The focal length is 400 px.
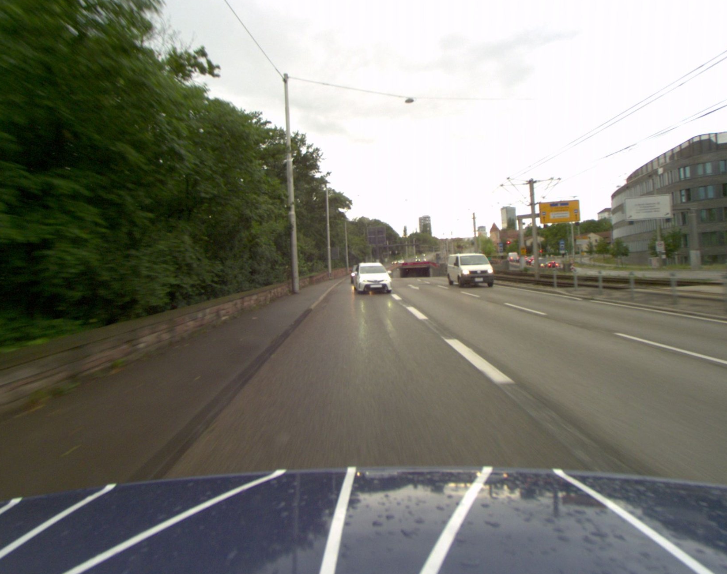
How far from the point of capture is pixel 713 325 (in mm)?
9682

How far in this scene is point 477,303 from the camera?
1586 centimetres

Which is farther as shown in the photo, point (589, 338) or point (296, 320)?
point (296, 320)

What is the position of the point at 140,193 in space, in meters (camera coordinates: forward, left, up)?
(7.53, 4.31, 1.81)

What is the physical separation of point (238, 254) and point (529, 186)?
81.9 ft

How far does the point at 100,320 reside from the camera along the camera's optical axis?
23.5ft

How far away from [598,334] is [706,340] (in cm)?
187

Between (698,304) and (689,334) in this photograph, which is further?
(698,304)

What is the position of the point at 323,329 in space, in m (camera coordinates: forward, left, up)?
(10.45, 1.06, -1.09)

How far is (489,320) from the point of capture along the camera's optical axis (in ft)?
37.6

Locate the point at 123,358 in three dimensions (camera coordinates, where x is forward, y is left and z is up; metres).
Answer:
(6.07, 3.66, -1.09)

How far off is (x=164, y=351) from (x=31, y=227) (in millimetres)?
2879

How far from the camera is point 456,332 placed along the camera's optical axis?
32.3ft

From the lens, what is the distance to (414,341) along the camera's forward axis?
8625 mm

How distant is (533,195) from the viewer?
30.7 meters

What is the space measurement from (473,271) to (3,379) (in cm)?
2207

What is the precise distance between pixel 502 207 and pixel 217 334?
27080 mm

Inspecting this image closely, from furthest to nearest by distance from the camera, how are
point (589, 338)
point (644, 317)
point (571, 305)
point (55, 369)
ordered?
point (571, 305) → point (644, 317) → point (589, 338) → point (55, 369)

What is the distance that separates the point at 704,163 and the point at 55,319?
8408 cm

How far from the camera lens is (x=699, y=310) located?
11.5 meters

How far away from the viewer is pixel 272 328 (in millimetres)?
10203

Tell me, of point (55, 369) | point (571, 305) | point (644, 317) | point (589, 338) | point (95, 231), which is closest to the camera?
point (55, 369)

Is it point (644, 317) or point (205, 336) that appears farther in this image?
point (644, 317)
